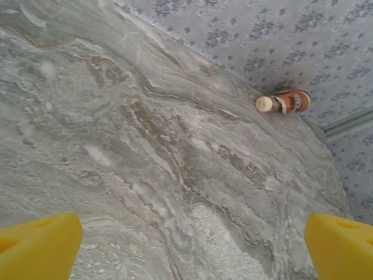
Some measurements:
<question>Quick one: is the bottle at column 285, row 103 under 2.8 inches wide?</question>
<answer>yes</answer>
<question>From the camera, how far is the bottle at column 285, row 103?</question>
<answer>The bottle at column 285, row 103 sits about 51.3 centimetres away.</answer>
